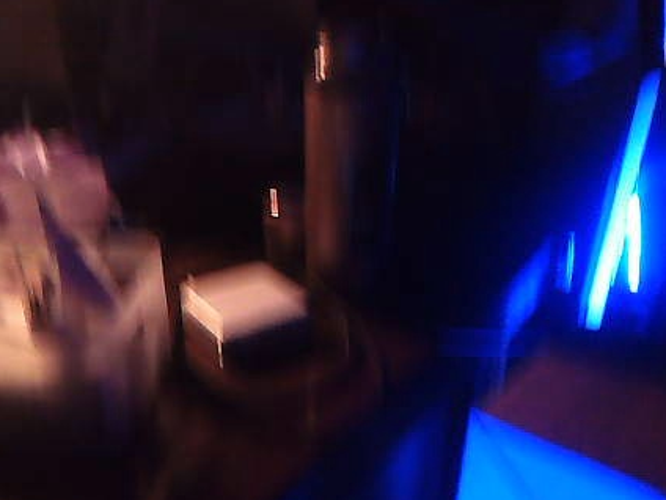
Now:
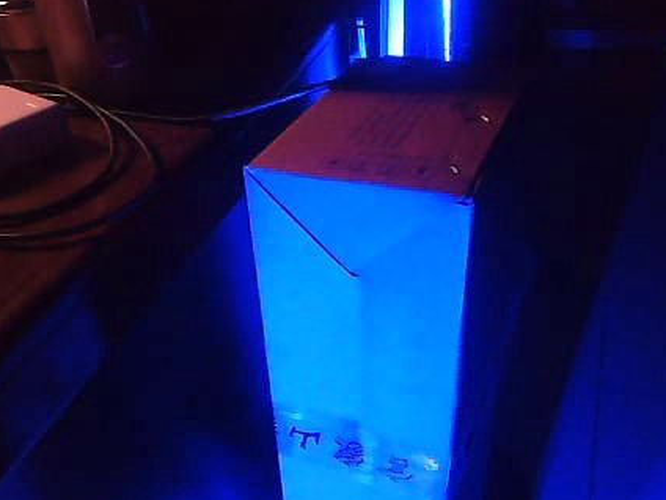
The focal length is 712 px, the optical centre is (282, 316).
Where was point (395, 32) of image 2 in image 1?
[604, 260]
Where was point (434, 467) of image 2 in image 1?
out of view
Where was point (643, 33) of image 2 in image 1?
out of view
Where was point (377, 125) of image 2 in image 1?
[596, 396]
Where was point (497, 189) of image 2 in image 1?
out of view
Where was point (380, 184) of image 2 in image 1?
[598, 467]
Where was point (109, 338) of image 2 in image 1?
out of view
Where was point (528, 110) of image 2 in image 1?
out of view
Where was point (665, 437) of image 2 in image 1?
out of view
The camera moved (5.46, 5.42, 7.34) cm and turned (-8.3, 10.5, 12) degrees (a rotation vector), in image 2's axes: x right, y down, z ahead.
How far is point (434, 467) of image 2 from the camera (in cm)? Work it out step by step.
Same point in image 1: out of view, so can't triangulate
Depth ≈ 41.7 cm
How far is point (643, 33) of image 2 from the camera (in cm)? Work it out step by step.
Same point in image 1: out of view, so can't triangulate
Depth ≈ 262.8 cm
